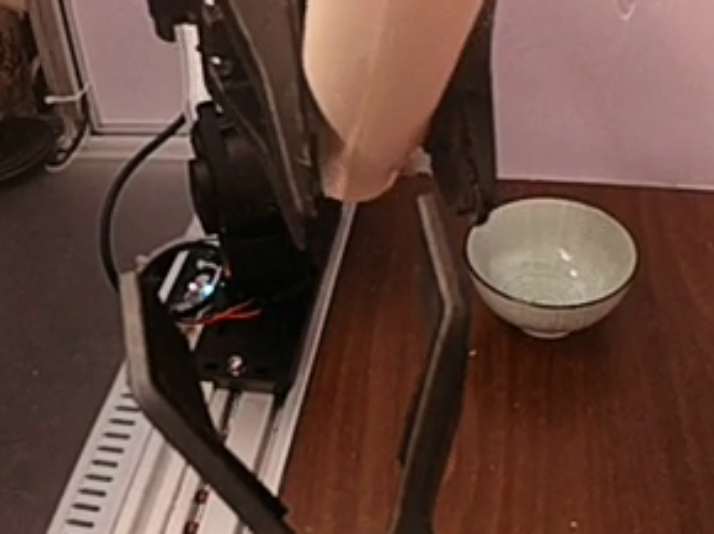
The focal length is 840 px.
Along the camera's viewing axis, the point at (513,308) is 50.7 cm out.
Measured from the camera, the point at (665,461) is 45.9 cm away.
Seen from the camera, the point at (43,289) lies at a depth of 61.6 cm.
